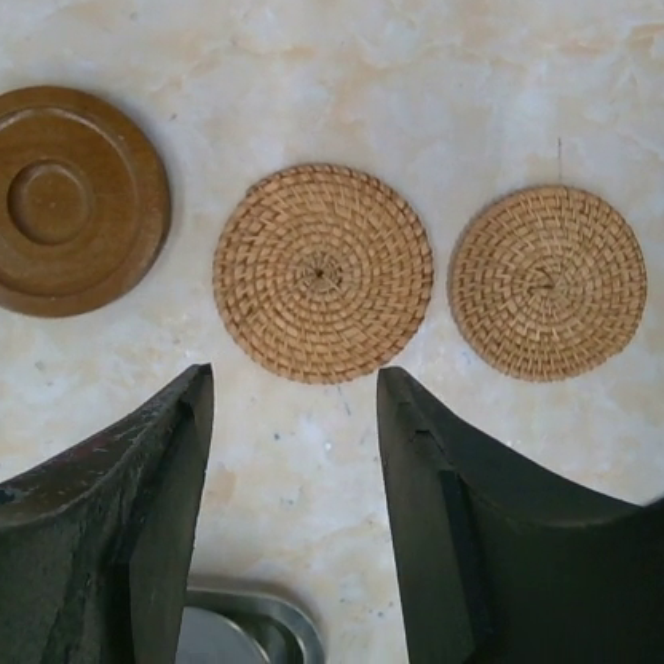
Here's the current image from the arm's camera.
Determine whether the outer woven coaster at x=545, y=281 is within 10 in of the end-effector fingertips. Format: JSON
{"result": true}
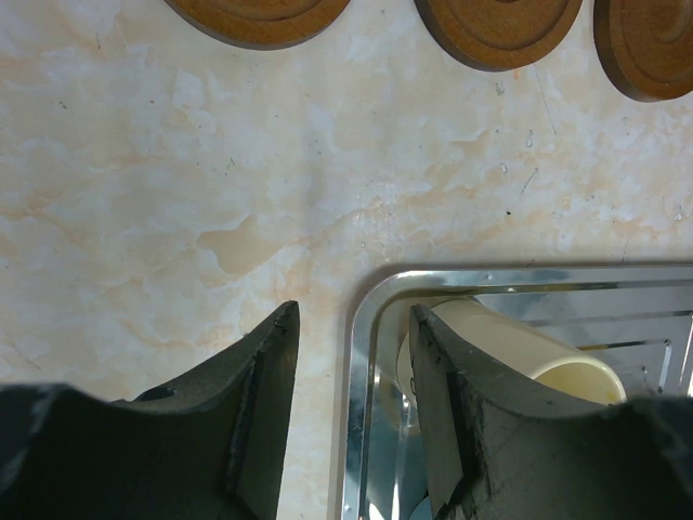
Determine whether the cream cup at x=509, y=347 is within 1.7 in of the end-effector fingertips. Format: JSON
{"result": false}
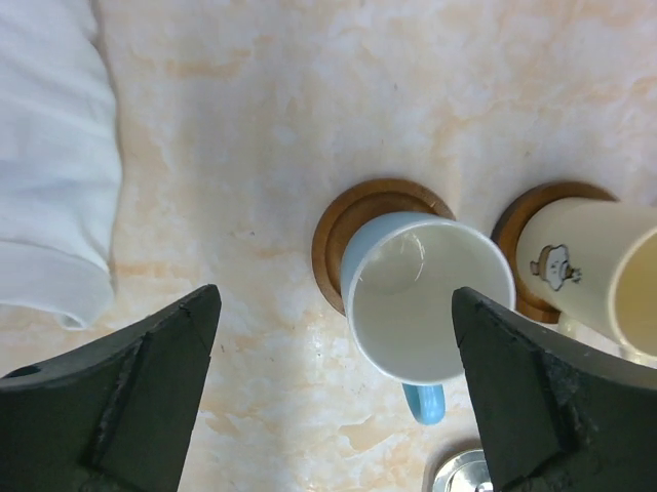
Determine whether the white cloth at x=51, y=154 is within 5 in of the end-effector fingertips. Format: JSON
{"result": false}
